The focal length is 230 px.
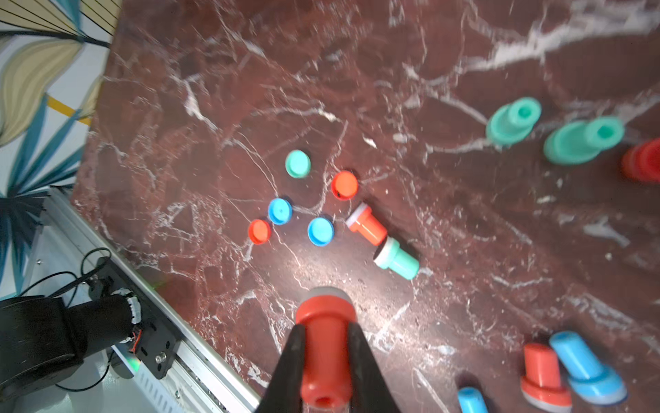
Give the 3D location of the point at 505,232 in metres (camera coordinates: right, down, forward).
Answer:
(0.146, 0.022, 0.187)

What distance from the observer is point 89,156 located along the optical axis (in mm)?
404

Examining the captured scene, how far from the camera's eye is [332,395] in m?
0.066

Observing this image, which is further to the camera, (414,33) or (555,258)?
(414,33)

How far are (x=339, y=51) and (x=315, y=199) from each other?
0.470 feet

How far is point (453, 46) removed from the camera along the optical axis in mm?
201

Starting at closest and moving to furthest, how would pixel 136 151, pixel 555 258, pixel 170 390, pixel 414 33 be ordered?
1. pixel 555 258
2. pixel 414 33
3. pixel 170 390
4. pixel 136 151

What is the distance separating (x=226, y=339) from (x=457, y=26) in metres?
0.395

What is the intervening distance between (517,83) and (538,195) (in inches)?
3.31

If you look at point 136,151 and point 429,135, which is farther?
point 136,151

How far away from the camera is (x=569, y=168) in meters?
0.173

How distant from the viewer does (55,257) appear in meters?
0.433

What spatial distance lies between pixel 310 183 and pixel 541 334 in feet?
0.744

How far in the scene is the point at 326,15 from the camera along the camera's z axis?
9.59 inches

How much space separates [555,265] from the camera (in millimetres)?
176

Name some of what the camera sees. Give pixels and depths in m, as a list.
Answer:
- red stamp (325, 361): 0.073 m
- teal stamp (398, 260): 0.195 m

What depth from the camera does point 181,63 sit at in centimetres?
32.2

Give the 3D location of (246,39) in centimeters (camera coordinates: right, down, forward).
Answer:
(-9.4, -18.4, 28.1)
